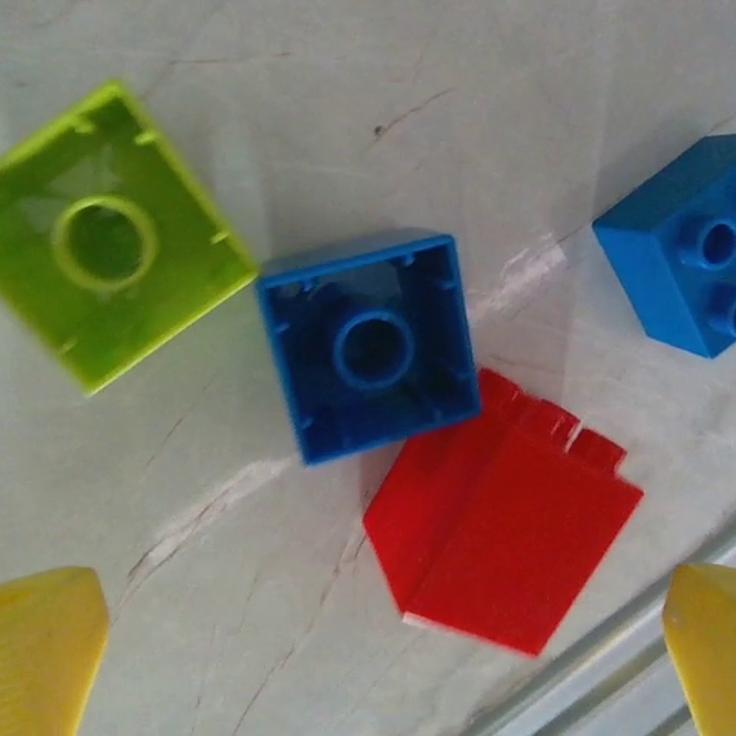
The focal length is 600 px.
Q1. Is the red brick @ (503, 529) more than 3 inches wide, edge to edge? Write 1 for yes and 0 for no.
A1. 0

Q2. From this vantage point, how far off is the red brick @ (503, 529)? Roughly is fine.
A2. 4 inches

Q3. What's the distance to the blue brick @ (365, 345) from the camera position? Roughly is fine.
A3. 4 inches

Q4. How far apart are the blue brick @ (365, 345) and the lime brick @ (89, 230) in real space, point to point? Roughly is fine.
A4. 2 inches

